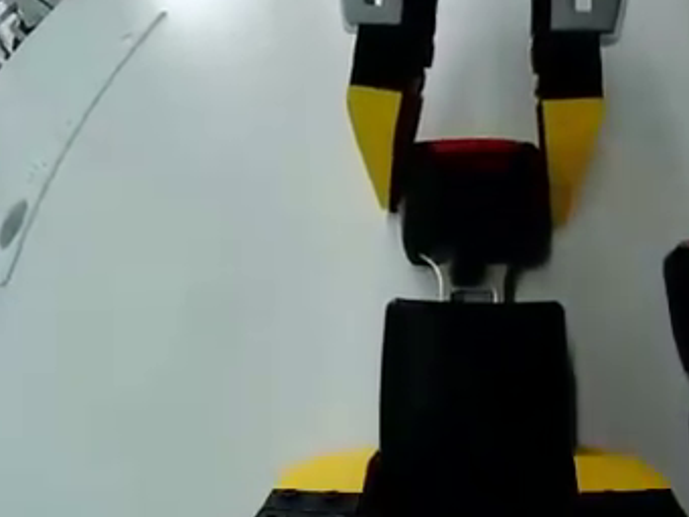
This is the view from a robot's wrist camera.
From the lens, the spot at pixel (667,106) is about 16.0 cm away.
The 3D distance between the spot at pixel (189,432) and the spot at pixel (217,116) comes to 16.7 cm.
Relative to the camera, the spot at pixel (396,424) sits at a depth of 10.4 cm.
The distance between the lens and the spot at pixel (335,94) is 21.5 cm.
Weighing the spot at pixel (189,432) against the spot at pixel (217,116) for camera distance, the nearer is the spot at pixel (189,432).
